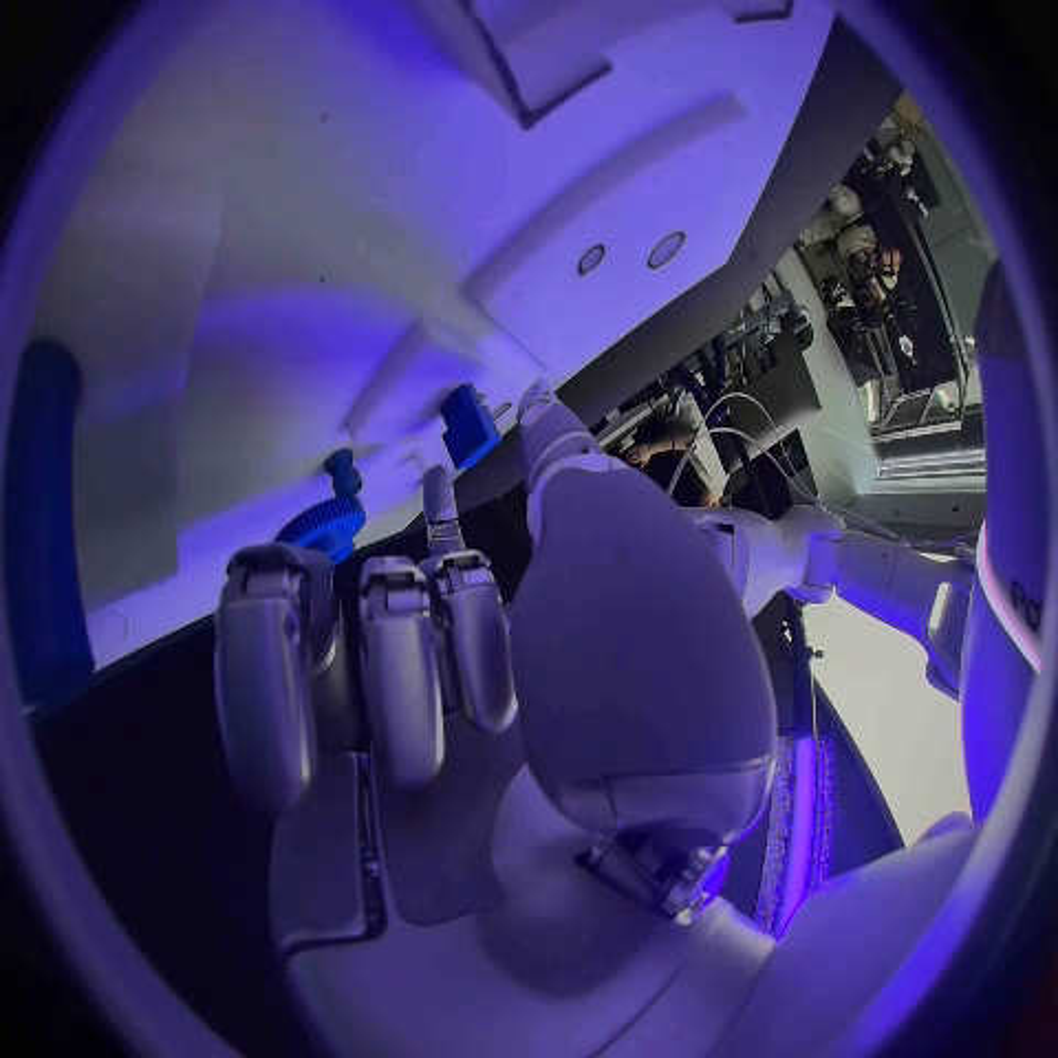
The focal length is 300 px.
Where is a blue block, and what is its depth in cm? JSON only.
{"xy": [472, 430], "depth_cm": 12.5}
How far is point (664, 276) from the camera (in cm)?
13.3
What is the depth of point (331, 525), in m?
0.149
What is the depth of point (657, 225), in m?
0.087
